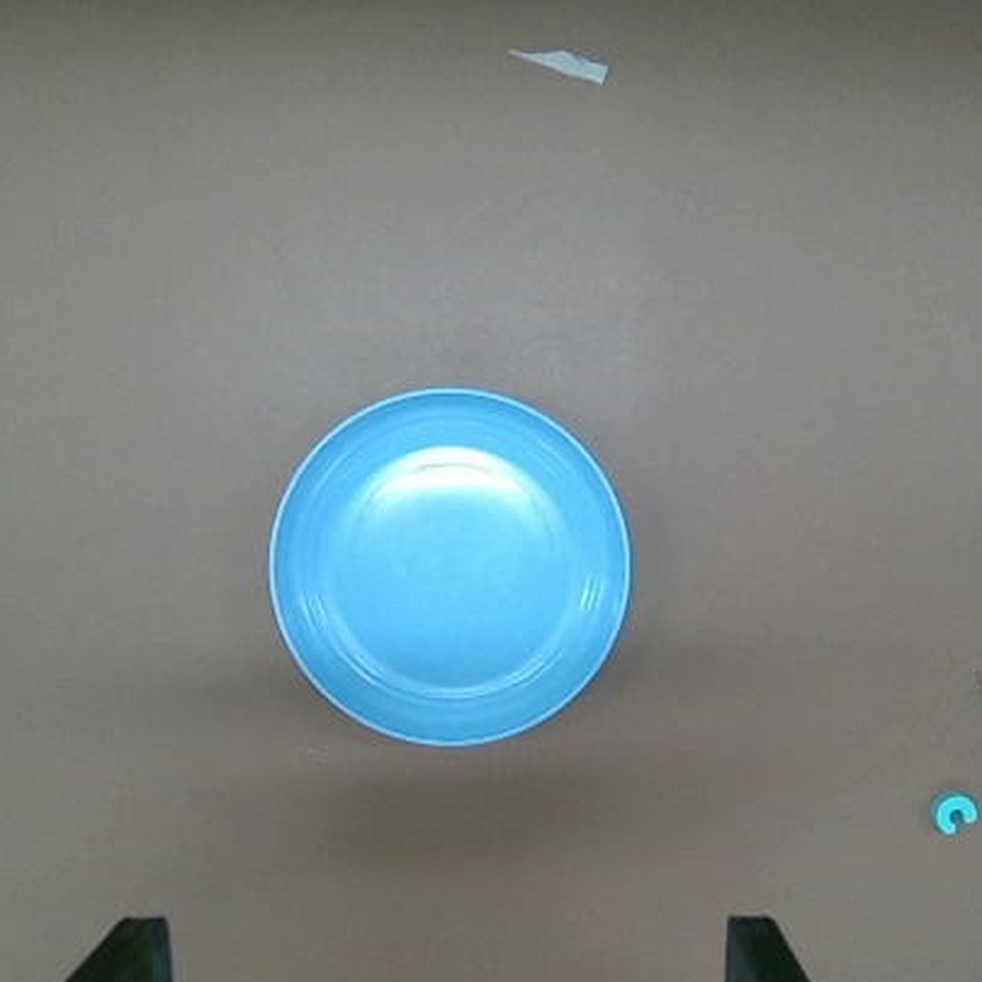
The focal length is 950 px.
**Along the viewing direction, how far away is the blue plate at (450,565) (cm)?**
Estimated at 53.7 centimetres.

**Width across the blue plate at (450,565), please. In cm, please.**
My estimate is 19.7 centimetres.

